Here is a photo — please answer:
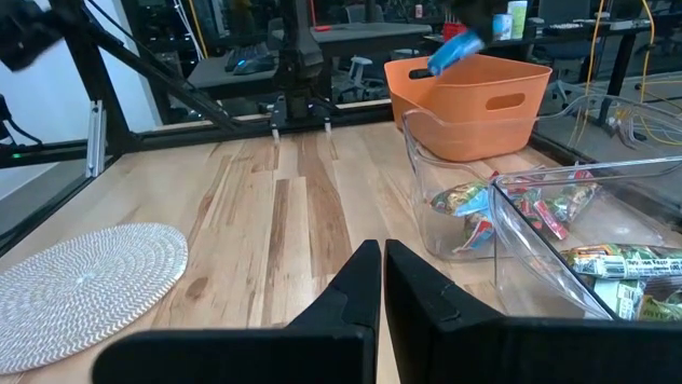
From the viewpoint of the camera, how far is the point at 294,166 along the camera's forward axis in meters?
0.575

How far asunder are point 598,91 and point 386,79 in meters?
3.335

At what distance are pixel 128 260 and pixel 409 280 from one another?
0.386m

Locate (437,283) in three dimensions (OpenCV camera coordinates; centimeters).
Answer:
(2.0, 1.9, 7.4)

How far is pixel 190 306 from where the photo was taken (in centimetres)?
31.1

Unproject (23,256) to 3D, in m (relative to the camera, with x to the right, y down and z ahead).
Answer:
(-0.377, 0.076, 0.417)

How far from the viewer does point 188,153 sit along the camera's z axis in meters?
0.687

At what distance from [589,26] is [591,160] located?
2.617 metres

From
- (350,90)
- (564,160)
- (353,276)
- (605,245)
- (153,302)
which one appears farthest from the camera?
(350,90)

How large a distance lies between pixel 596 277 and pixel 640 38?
329.9cm

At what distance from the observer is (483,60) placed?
2.154 feet

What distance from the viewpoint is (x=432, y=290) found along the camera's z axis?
7.0 centimetres

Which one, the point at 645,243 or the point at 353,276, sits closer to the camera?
the point at 353,276

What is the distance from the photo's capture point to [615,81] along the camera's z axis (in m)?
2.792

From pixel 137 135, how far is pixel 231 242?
48.5cm

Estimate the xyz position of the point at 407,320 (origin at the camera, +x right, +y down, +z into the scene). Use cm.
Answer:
(1.4, 2.7, 7.3)

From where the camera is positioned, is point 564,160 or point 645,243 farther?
point 564,160

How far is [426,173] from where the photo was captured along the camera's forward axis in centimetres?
49.9

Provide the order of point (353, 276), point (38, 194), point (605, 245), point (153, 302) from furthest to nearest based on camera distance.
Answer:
1. point (38, 194)
2. point (153, 302)
3. point (605, 245)
4. point (353, 276)

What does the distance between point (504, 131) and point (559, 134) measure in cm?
12.8

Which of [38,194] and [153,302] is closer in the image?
[153,302]

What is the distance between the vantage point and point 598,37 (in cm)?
245.4

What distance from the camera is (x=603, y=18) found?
2.565m
